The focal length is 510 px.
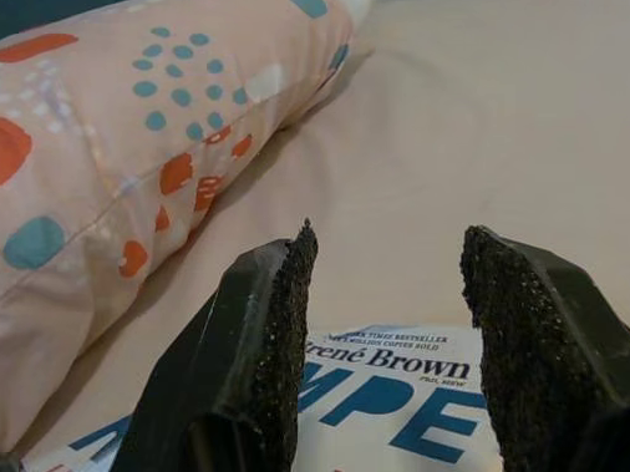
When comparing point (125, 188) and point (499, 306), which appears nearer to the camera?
point (499, 306)

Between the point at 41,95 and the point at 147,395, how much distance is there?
320mm

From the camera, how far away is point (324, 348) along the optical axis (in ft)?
0.858

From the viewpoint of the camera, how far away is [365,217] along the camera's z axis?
37.9 cm

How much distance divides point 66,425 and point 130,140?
17.6 centimetres

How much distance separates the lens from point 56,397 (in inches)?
12.76

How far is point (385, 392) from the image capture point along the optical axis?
210mm

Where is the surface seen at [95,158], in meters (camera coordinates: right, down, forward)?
(-0.135, -0.048, 0.315)

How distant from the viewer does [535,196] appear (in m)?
0.344

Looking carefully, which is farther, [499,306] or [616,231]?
[616,231]

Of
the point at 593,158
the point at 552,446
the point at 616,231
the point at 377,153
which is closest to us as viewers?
the point at 552,446

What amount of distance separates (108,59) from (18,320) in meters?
0.189

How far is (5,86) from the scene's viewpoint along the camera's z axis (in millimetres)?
329

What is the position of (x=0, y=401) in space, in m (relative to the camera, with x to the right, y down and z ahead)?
(-0.163, 0.086, 0.275)

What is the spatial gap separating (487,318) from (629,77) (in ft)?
1.458

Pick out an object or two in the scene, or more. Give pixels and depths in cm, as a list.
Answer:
- book cover (389, 400): 20.4 cm

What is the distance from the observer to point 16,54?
0.362 m

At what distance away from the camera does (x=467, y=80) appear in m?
0.507
